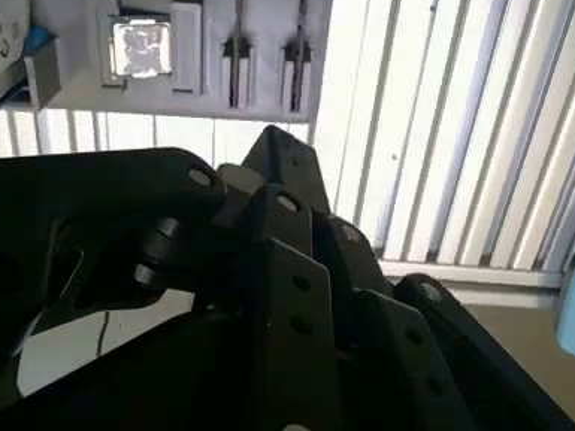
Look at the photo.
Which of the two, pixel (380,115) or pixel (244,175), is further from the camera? Pixel (380,115) is the more distant one.
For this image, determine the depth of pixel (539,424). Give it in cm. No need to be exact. It's roughly 9 centimeters from the lens.
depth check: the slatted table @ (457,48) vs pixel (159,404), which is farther I'd go with the slatted table @ (457,48).
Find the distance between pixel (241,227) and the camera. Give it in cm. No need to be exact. 11 centimeters from the camera.
